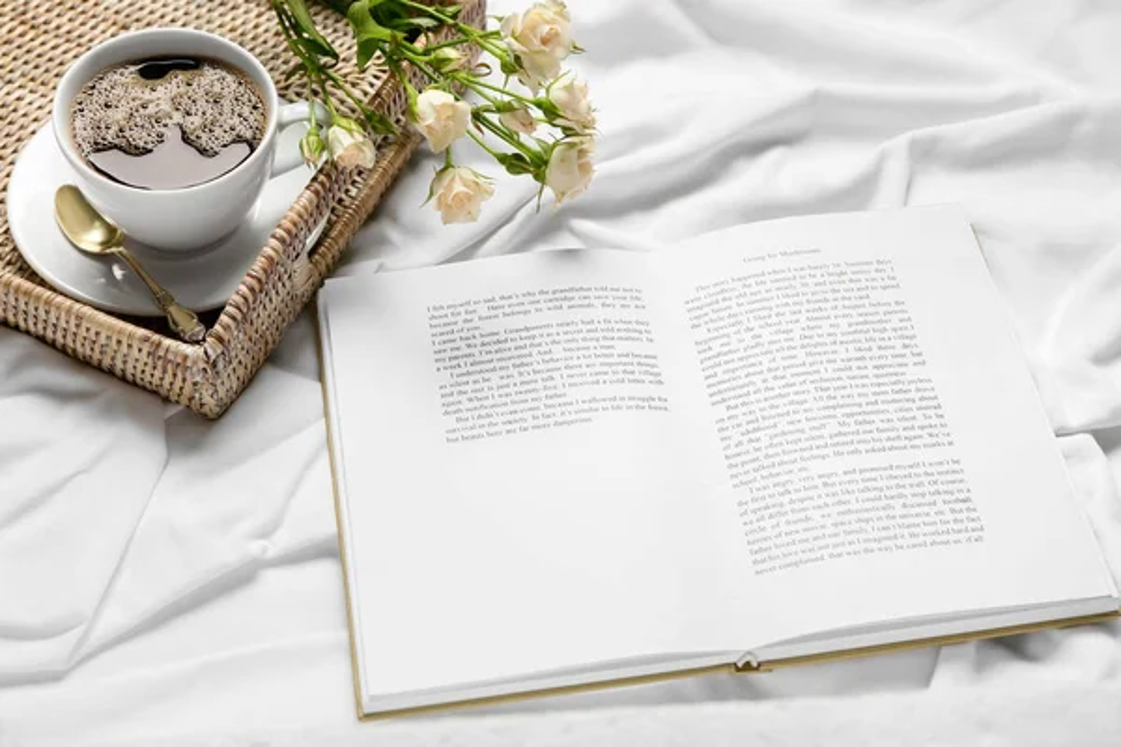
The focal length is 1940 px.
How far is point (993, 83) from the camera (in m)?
1.056
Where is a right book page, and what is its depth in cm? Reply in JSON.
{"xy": [869, 428], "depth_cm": 90.8}
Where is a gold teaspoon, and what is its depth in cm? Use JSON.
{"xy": [114, 243], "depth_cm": 90.4}
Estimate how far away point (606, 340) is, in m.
0.929
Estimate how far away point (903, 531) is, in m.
0.881
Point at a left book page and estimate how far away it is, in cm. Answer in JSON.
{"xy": [510, 471], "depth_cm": 89.6}
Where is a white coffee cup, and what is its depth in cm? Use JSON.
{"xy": [189, 202], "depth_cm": 87.1}
